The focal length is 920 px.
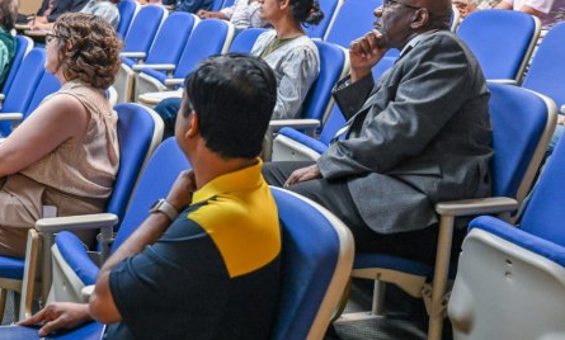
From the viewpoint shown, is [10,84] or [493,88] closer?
[493,88]

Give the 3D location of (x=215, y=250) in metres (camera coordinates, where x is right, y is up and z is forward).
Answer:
(-0.10, -0.12, 1.33)

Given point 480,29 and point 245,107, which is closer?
point 245,107

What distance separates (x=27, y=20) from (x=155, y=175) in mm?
5612

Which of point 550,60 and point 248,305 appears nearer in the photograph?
point 248,305

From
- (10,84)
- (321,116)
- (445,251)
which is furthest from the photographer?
(10,84)

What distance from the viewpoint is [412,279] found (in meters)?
2.29

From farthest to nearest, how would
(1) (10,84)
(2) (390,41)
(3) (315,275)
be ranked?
(1) (10,84) > (2) (390,41) > (3) (315,275)

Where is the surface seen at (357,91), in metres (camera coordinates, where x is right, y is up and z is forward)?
(0.23, 0.24, 2.83)

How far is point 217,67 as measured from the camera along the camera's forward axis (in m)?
1.47

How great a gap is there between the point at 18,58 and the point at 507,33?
2.07 metres

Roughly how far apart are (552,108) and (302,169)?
68cm

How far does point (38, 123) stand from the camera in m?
2.31

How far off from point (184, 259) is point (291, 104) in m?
2.04

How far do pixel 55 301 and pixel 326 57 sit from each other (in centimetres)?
174

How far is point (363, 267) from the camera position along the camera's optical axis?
89.8 inches

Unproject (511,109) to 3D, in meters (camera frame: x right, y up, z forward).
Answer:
(0.57, 0.15, 2.35)

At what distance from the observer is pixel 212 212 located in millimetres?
1347

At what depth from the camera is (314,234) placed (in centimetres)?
139

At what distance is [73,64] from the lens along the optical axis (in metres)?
2.41

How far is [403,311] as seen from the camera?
2841 millimetres

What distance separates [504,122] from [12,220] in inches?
50.1

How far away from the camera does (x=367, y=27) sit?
4.50 metres
